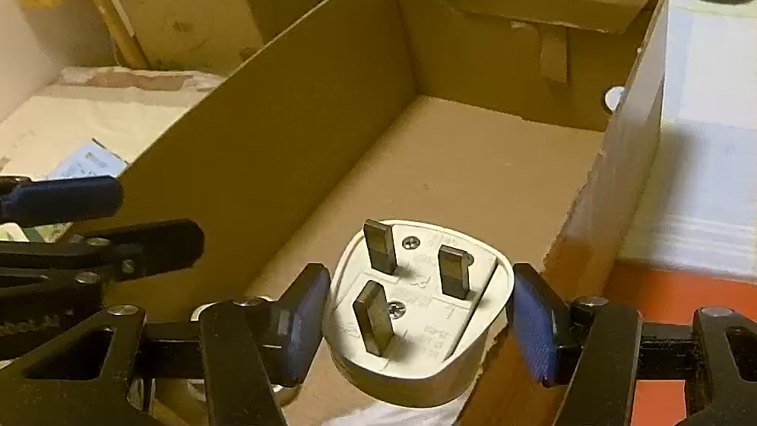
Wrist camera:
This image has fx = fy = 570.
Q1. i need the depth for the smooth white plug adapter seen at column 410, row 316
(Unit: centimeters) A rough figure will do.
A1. 13 cm.

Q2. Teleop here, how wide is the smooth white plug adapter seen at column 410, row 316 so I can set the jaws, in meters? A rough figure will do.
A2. 0.04 m or so.

